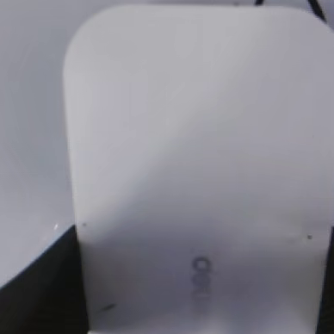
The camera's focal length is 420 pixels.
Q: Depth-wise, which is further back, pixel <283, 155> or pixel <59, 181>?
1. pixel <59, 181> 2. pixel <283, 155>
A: 1.
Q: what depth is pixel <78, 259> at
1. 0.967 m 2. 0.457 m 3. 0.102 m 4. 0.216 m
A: 3.
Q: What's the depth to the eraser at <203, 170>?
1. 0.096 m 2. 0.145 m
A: 1.
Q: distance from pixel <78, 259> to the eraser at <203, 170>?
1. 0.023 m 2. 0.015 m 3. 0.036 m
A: 3.
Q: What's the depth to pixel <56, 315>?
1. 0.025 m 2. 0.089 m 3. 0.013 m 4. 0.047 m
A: 2.
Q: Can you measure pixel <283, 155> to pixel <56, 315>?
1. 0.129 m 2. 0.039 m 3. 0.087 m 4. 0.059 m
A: 4.
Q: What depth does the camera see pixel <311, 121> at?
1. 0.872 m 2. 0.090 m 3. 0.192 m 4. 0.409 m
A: 2.
